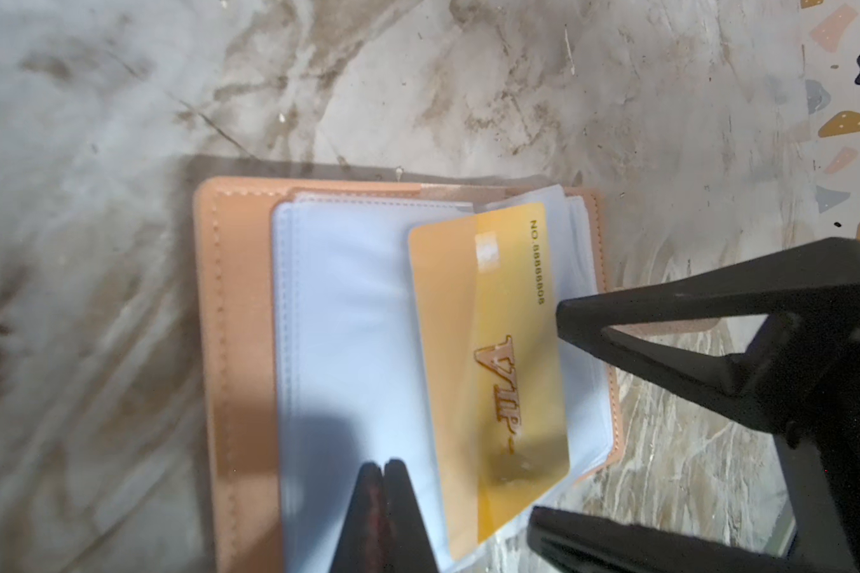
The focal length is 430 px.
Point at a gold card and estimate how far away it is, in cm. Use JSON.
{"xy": [480, 259], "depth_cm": 12.4}
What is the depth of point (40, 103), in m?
0.08
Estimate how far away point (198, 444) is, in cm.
8.8
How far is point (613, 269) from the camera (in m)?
0.20
